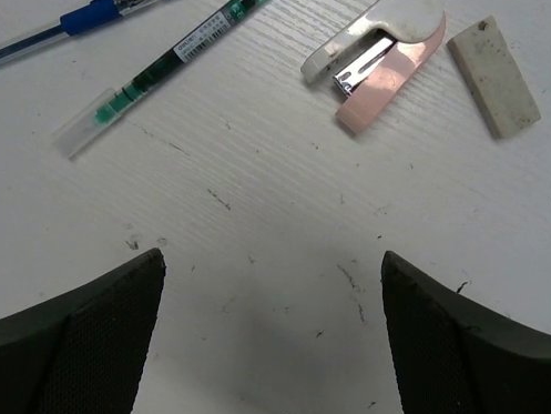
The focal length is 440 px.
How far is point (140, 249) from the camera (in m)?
0.241
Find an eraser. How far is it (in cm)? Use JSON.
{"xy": [495, 74], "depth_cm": 20.1}
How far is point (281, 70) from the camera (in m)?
0.220
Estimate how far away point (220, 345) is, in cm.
24.7
